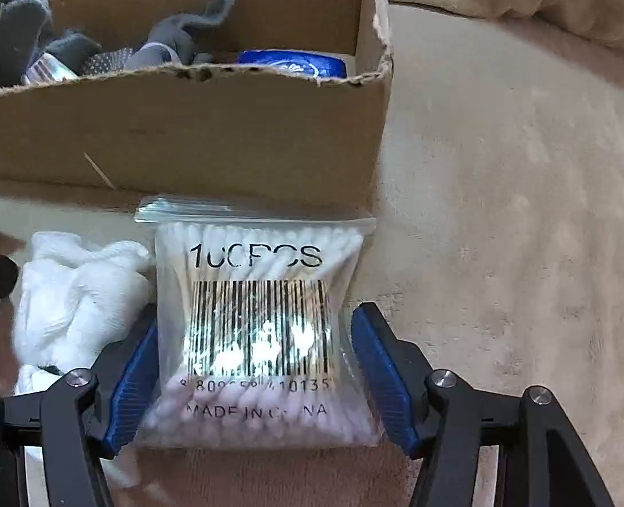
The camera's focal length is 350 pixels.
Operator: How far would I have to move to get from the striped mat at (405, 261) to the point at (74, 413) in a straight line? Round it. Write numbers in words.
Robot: can't see any striped mat
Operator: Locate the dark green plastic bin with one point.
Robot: not found
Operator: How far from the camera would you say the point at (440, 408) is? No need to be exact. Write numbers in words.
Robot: seventy-five millimetres
